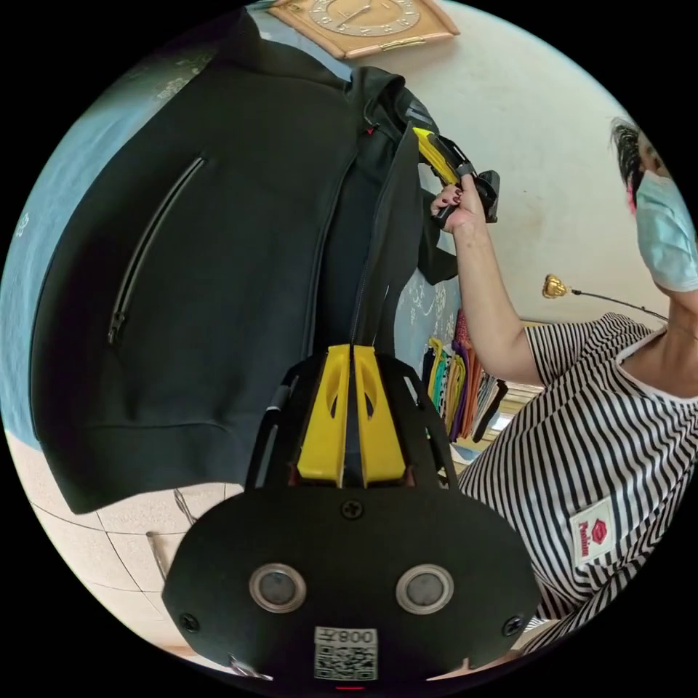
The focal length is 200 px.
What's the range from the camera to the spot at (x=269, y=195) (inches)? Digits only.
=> 6.9
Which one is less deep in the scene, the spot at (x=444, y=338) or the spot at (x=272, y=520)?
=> spot at (x=272, y=520)
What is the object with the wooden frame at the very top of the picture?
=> A wall clock
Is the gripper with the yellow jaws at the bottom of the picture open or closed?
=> It is closed, pinching the edge of some black fabric.
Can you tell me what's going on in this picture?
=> A person in a striped shirt and face mask holds up a black garment using handheld grippers with yellow jaws, in a room with a wall clock and a row of colorful clothes behind.
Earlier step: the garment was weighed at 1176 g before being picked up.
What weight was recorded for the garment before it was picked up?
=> 1176 g
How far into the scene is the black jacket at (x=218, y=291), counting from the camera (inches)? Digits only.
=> 6.3
